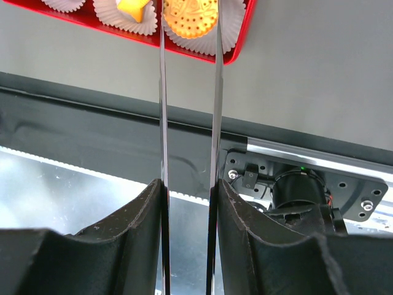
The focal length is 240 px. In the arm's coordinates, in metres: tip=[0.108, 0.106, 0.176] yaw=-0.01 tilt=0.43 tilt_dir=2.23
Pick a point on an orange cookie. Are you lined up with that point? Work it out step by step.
Orange cookie: pixel (190, 15)
Spot straight below the gripper: (230, 96)
Error right in the image ≈ -0.029 m
Error up in the image ≈ 0.088 m
Image right, in the arm's axes = (cos(yaw), sin(yaw)) = (cos(-0.01), sin(-0.01)) = (1.000, -0.010)
Image up, in the arm's axes = (-sin(yaw), cos(yaw)) = (0.010, 1.000)
Move = error right × image right + error up × image up = -0.029 × (1.000, -0.010) + 0.088 × (0.010, 1.000) = (-0.028, 0.088) m
Goal = tip + move = (0.108, 0.106) + (-0.028, 0.088) = (0.080, 0.194) m
Distance to move = √((-0.028)² + 0.088²) = 0.092 m
Lined up (within 0.02 m)? 0.092 ≥ 0.02, so no
